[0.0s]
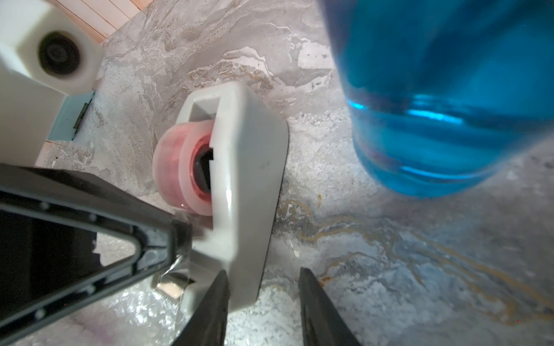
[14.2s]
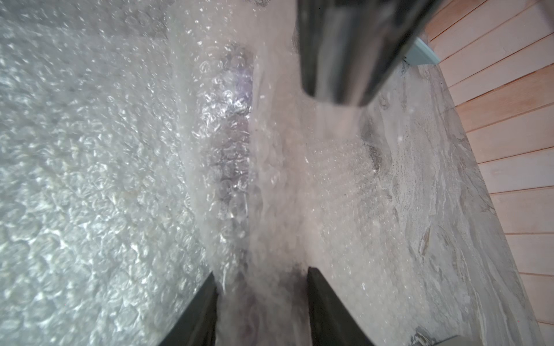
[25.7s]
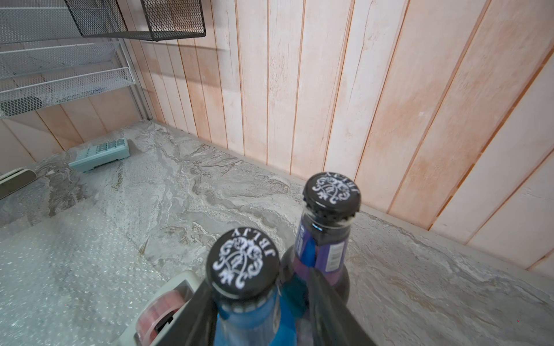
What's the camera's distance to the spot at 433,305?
approximately 23.7 cm
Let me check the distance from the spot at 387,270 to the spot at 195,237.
approximately 29.9 cm
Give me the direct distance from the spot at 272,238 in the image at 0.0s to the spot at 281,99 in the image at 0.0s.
approximately 9.3 cm
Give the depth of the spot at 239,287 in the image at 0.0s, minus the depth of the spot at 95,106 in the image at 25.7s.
-52.3 cm
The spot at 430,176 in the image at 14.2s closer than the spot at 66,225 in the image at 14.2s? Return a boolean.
false
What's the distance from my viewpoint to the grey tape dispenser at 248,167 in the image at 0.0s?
approximately 10.0 cm
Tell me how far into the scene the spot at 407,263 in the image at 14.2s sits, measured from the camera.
approximately 22.3 cm
